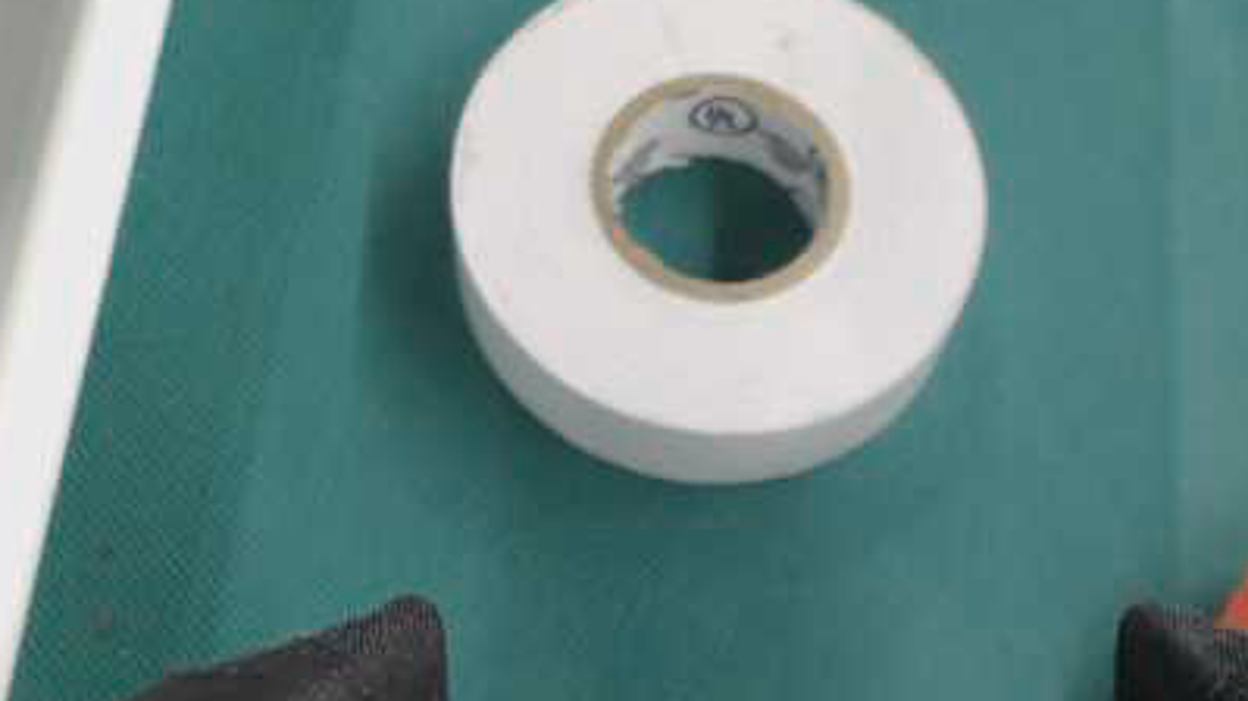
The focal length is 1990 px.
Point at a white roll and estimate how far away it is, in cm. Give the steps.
Pixel: (661, 64)
Edges: (455, 220), (983, 220)
Apparent size = 983 - 455 = 528 px
Real size ≈ 7.3 cm
Depth = focal length * real size / apparent size = 1990 * 7.3 / 528 = 27.5 cm
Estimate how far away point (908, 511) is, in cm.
28.4
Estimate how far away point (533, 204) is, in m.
0.271
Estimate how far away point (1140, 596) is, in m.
0.283
